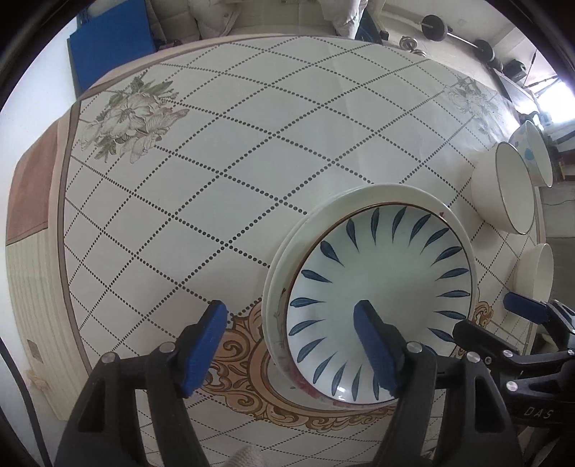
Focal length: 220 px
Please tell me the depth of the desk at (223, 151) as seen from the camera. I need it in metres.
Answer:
0.187 m
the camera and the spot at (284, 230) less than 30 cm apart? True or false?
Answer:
True
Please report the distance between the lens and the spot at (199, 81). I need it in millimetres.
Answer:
185 mm
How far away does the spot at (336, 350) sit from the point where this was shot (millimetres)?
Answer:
169 mm
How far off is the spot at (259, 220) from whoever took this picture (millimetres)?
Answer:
189 mm
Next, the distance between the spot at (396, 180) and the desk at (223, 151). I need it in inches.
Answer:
6.6 in
